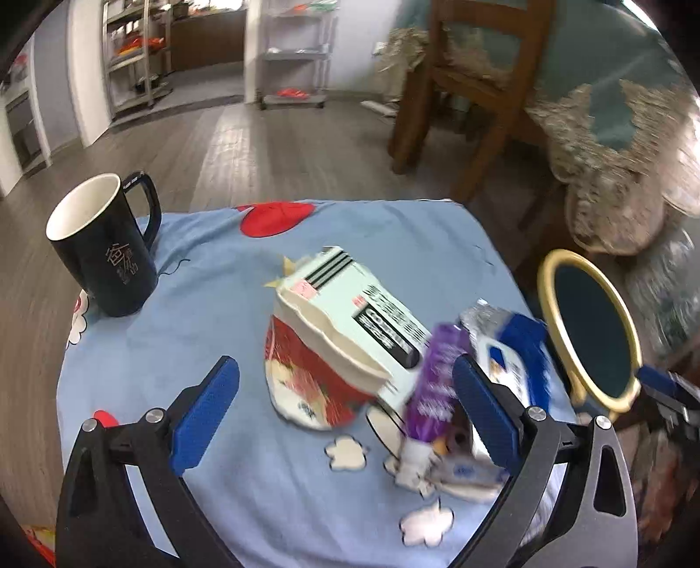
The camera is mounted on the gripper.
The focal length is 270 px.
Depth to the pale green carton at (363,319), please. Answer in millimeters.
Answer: Looks like 205 millimeters.
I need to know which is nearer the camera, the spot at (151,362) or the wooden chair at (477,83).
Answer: The spot at (151,362), I think.
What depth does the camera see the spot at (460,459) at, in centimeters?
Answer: Looks like 13.9 centimeters.
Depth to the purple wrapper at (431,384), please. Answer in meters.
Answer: I'd say 0.174 meters.
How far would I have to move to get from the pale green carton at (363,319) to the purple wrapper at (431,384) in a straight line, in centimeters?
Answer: Close to 7.1 centimeters.
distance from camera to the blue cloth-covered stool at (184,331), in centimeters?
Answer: The depth is 20.1 centimeters.
